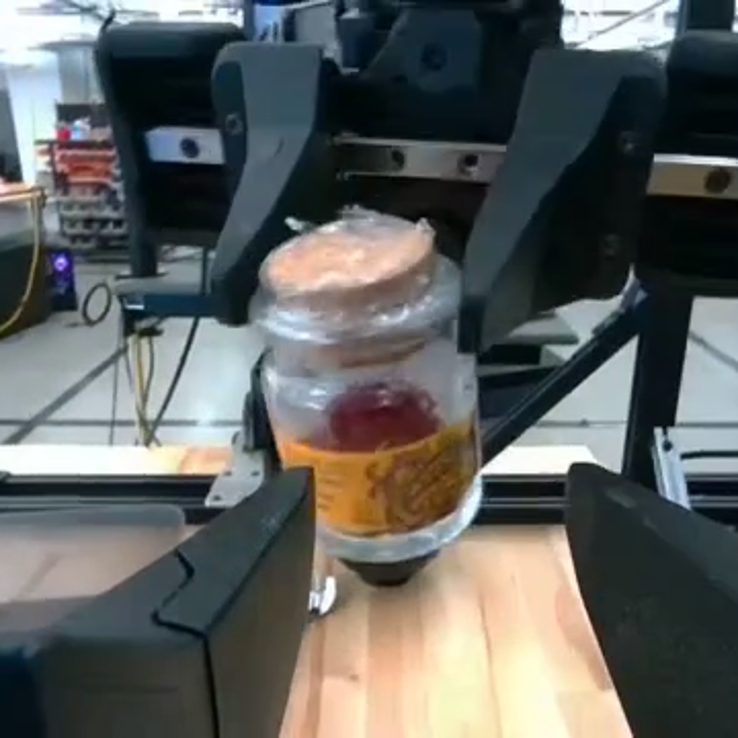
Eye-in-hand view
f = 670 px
**Question:** Tell me how much farther the gripper must advance to line up with the jar.
**Answer:** 0.8 cm

**Question:** Compute the x-y correction (gripper frame, no approach) needed to point the gripper at the jar.
**Answer:** 1.2 cm left, 1.7 cm up

